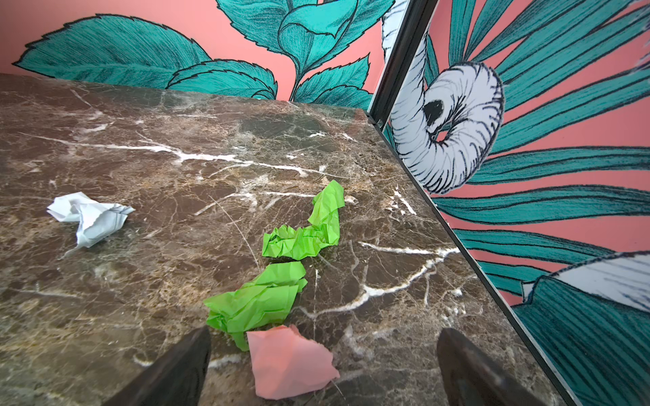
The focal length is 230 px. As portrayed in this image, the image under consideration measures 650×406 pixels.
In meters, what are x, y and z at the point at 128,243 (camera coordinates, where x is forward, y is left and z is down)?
(0.177, 0.151, 0.023)

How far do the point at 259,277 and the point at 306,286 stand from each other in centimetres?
4.2

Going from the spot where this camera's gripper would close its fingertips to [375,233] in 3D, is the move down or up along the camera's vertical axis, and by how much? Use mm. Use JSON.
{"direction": "up", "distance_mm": 28}

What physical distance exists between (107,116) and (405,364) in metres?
0.384

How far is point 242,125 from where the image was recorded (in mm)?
310

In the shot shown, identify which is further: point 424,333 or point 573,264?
point 573,264

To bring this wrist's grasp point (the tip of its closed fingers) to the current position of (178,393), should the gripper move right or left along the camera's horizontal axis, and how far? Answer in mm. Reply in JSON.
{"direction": "left", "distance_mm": 46}

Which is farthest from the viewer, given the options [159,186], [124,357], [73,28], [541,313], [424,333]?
[73,28]

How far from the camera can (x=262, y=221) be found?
218mm

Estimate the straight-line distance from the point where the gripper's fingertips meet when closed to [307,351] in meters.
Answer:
0.053

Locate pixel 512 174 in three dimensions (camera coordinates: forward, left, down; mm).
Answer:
(266, -221, -41)

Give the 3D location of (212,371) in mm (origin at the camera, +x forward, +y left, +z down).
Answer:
(139, 67, 92)

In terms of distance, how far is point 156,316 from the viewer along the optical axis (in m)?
0.151

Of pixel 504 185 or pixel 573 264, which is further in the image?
pixel 504 185

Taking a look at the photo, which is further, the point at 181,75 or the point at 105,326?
the point at 181,75

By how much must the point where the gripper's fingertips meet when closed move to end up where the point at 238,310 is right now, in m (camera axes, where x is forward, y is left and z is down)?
(0.053, 0.053, 0.009)

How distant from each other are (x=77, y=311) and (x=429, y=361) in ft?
0.789

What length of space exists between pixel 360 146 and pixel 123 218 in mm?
283

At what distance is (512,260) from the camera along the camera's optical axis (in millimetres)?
269

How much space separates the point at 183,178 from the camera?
0.754 ft

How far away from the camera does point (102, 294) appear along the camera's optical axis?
15.2 cm

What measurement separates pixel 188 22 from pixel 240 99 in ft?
0.361

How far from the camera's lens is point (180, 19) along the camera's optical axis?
31.4 cm

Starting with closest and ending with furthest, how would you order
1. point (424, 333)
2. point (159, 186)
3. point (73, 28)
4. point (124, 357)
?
point (124, 357)
point (424, 333)
point (159, 186)
point (73, 28)

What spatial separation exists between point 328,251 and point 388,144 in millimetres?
232

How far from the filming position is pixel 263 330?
0.155 m

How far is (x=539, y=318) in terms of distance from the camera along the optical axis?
9.70 inches
